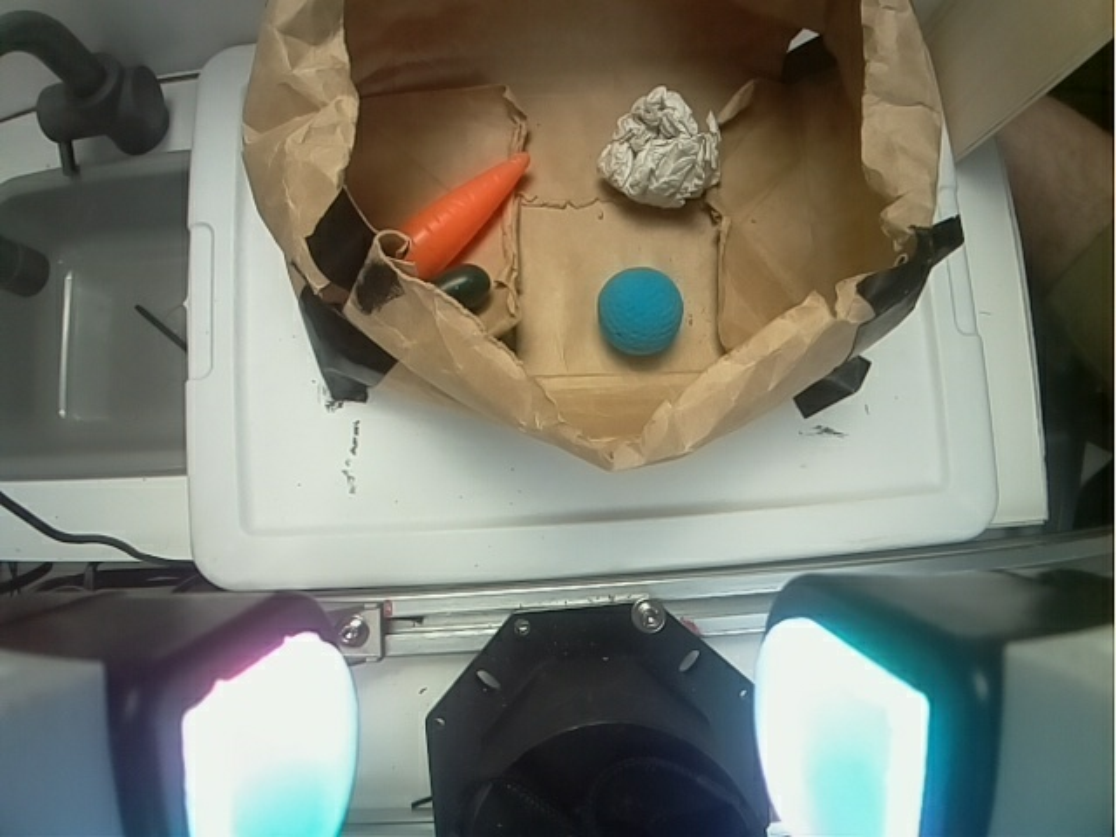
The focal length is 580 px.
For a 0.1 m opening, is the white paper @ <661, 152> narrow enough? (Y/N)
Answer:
Y.
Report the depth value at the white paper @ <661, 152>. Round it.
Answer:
Maybe 0.26 m.
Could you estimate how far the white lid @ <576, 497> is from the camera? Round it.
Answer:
The depth is 0.28 m.
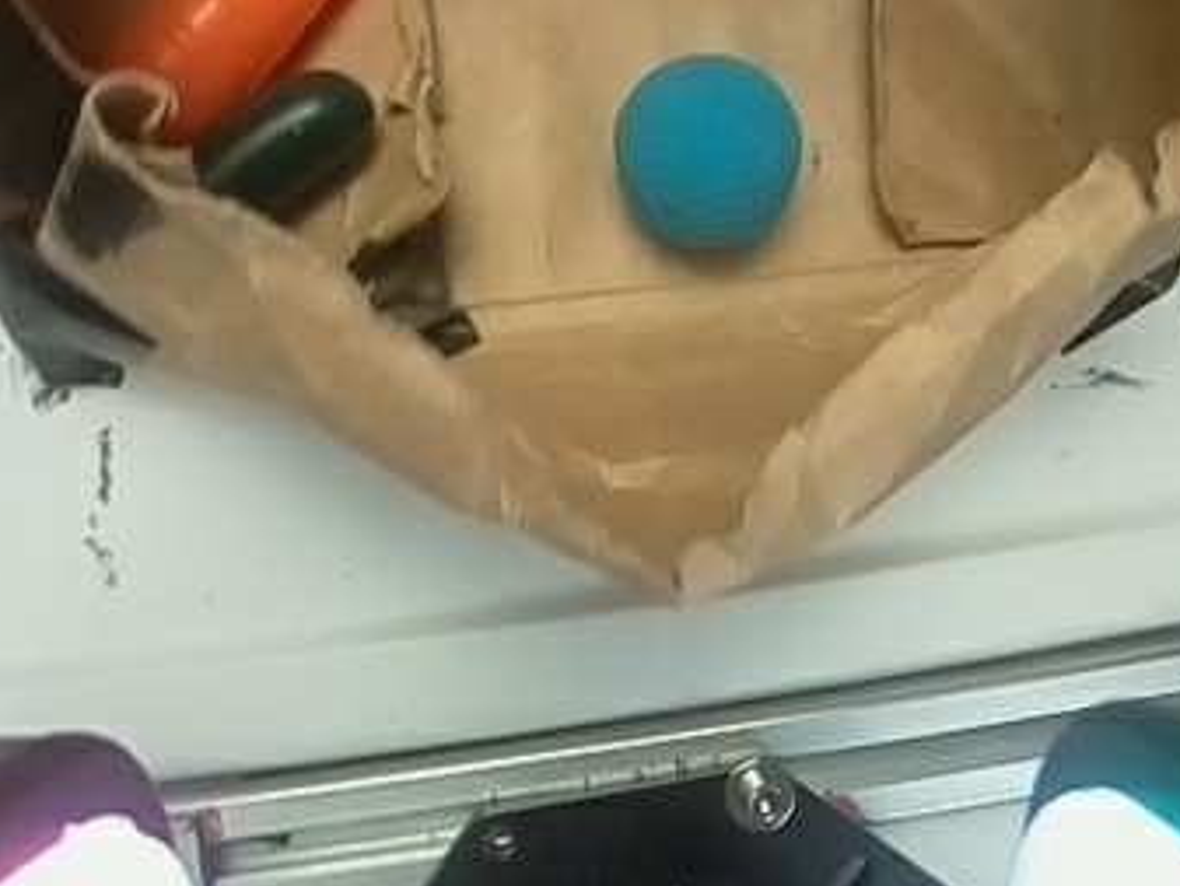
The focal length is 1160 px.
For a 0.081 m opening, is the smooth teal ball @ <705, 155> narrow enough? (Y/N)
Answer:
Y.
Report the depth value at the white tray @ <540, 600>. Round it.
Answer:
Maybe 0.27 m.
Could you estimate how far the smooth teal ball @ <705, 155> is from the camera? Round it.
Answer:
The depth is 0.24 m.
